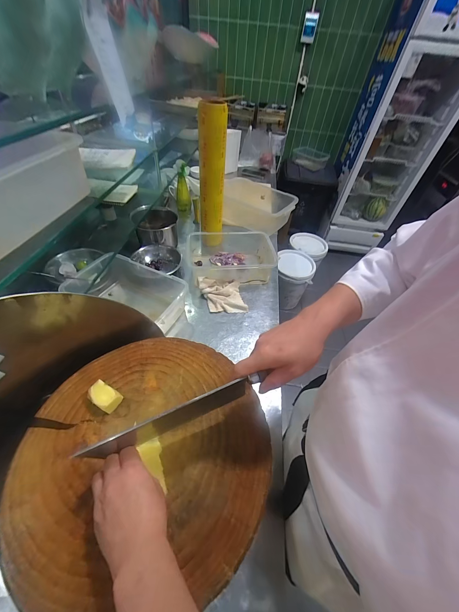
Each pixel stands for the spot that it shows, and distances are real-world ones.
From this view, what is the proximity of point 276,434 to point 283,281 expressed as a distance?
111.0cm

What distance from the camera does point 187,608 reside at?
7.75 inches

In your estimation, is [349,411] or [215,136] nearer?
[349,411]

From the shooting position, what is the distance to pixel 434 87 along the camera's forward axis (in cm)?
140.6

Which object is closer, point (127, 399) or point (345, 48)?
point (127, 399)

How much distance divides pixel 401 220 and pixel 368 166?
587 mm

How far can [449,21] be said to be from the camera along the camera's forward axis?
44.95 inches

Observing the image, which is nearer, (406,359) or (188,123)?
(406,359)

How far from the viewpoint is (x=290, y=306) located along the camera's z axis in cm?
174.3

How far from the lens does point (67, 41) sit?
0.48 m

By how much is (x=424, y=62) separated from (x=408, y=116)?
0.28m

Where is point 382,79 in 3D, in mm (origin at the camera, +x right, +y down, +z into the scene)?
(1002, -1483, 1488)

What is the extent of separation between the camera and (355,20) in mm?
1575

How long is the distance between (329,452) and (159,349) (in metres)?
0.37

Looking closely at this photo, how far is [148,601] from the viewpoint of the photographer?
199mm

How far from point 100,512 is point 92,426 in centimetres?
15.2

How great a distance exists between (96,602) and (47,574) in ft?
0.24

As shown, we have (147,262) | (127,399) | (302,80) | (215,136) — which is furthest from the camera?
(302,80)

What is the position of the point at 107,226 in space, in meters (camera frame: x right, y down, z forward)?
(-0.528, -0.341, 0.982)

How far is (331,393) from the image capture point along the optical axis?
0.953 feet

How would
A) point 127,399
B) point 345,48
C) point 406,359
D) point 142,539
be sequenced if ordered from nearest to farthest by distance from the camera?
point 406,359 → point 142,539 → point 127,399 → point 345,48

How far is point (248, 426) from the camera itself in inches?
16.54

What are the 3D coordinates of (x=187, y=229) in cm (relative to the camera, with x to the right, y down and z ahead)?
(-19.1, -34.4, 103.2)
